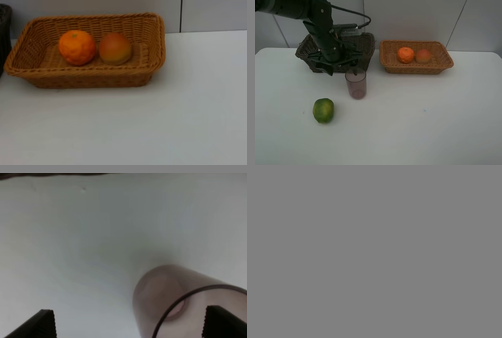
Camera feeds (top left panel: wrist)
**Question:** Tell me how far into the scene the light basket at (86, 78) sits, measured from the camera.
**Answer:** about 52.8 cm

